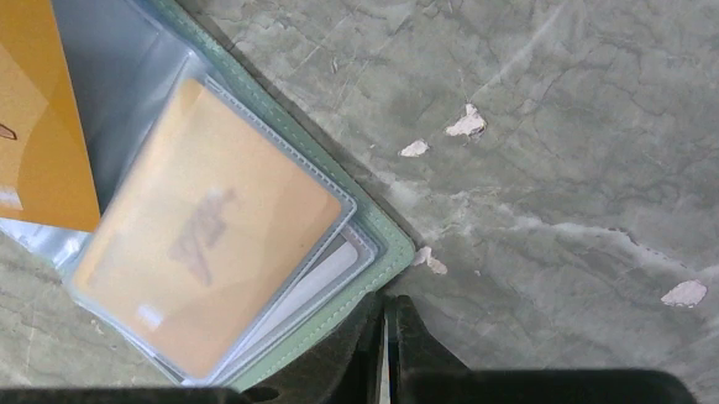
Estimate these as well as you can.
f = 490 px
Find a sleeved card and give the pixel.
(204, 248)
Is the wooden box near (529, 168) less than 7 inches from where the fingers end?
Can't see any wooden box.
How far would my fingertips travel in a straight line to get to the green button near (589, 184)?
Can't see any green button.
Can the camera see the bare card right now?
Yes.
